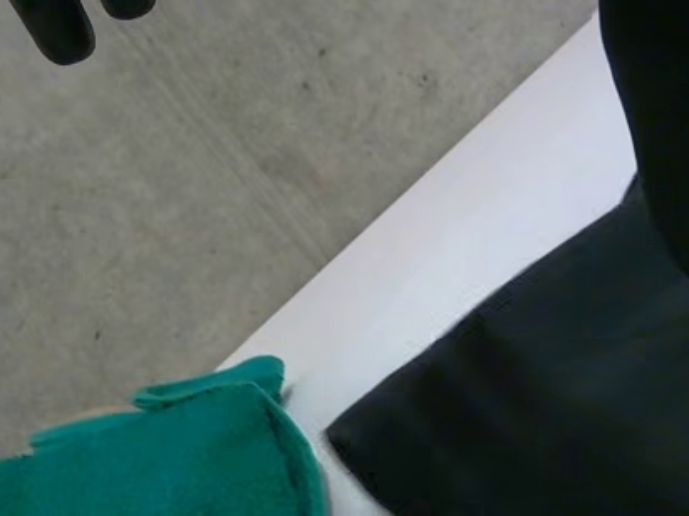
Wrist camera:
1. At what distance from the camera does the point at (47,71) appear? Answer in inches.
about 22.3 in
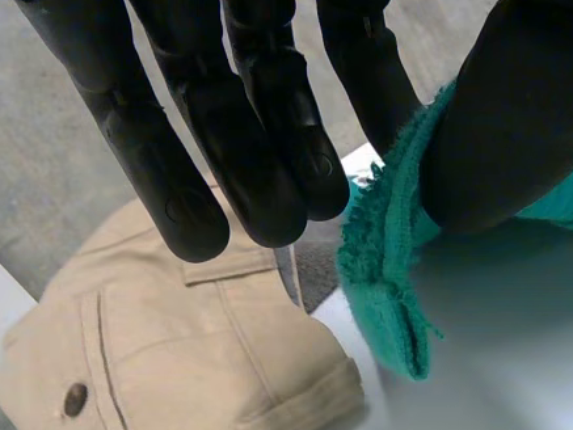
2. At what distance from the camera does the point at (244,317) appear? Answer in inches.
about 10.5 in
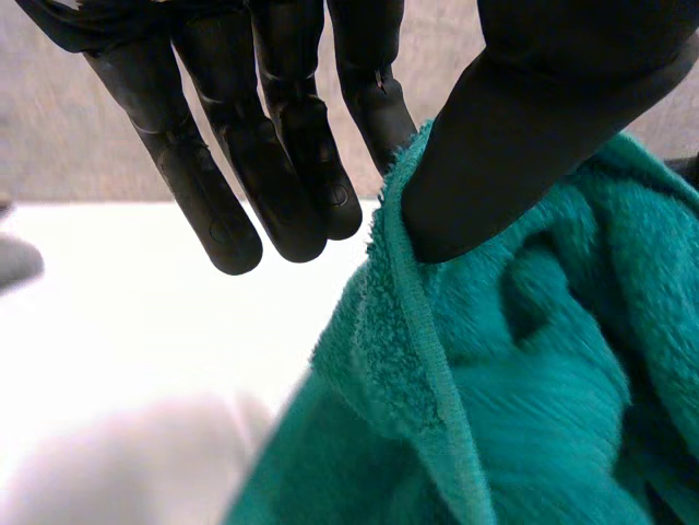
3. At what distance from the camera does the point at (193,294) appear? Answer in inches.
about 13.9 in
